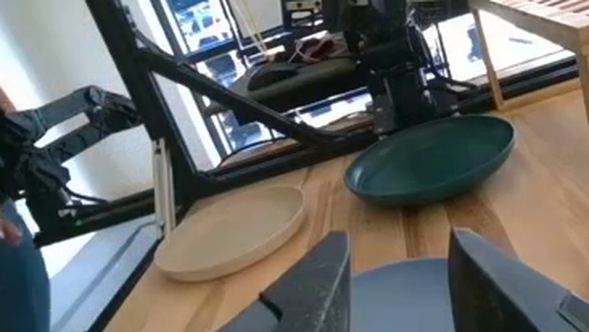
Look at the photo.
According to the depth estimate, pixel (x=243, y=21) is 3455 mm from the camera.
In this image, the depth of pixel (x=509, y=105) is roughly 693 mm.
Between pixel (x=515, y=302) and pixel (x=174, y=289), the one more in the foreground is pixel (x=515, y=302).
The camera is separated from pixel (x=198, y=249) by 646 mm.
